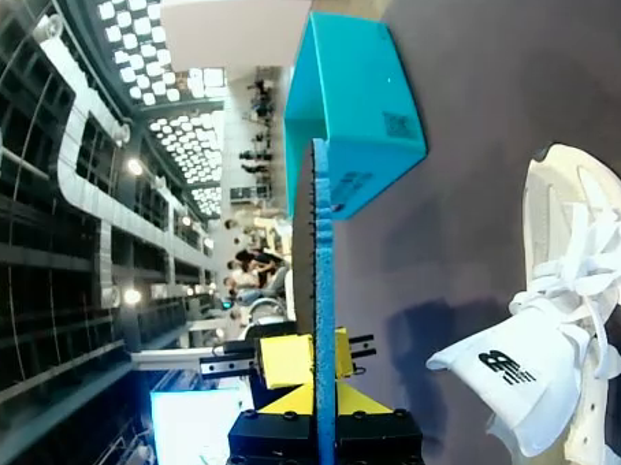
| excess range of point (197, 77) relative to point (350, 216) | 5.94 metres |
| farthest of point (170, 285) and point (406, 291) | point (170, 285) |
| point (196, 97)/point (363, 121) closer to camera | point (363, 121) |
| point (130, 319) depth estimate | 6.41 metres |
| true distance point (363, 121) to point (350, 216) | 0.34 metres |
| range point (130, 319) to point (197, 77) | 6.71 metres |
